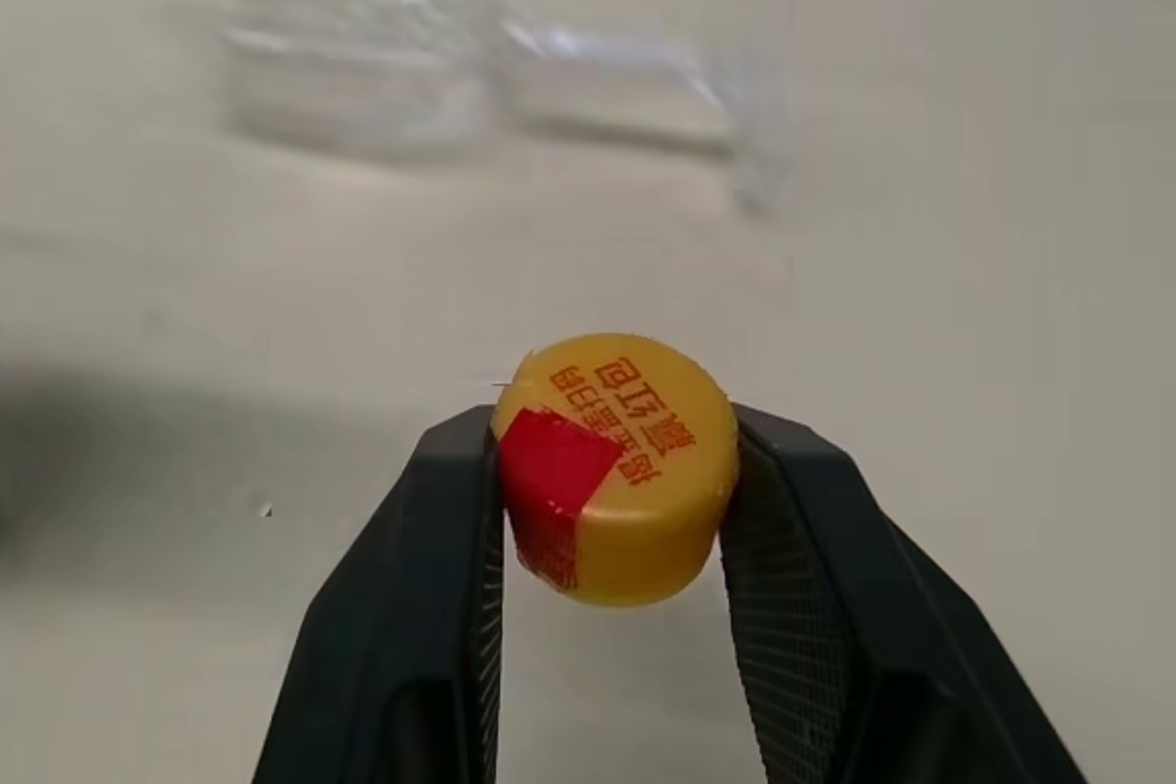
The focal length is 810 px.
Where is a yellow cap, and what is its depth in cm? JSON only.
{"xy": [609, 468], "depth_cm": 8.1}
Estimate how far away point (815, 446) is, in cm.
8.0
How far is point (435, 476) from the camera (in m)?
0.076
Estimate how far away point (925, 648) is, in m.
0.060
